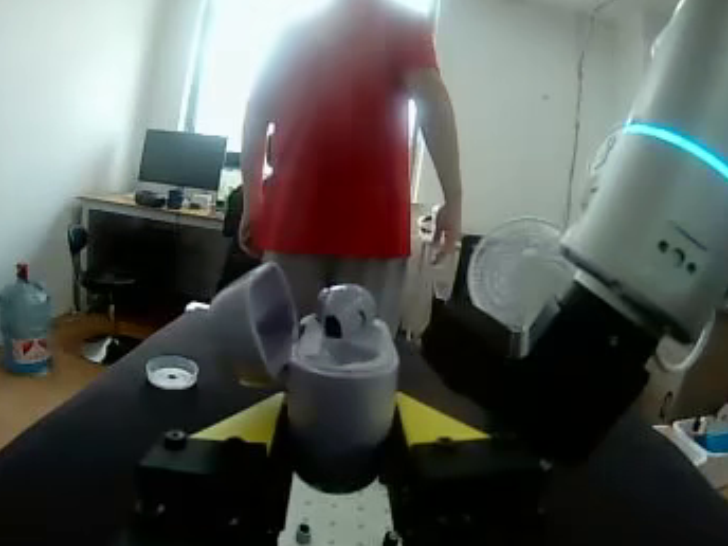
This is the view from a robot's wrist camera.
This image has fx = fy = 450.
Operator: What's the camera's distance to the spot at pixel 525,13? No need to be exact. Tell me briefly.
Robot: The camera is separated from the spot at pixel 525,13 by 249 cm.
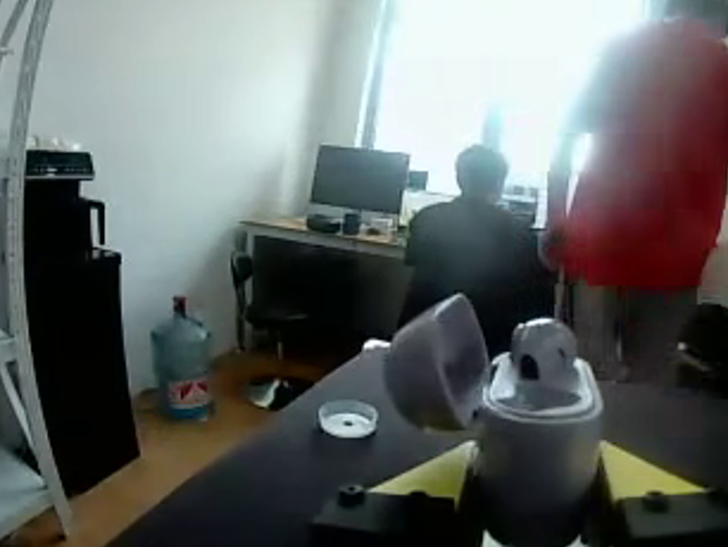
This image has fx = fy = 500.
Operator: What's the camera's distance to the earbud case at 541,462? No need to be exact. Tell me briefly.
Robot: The camera is separated from the earbud case at 541,462 by 9 cm.
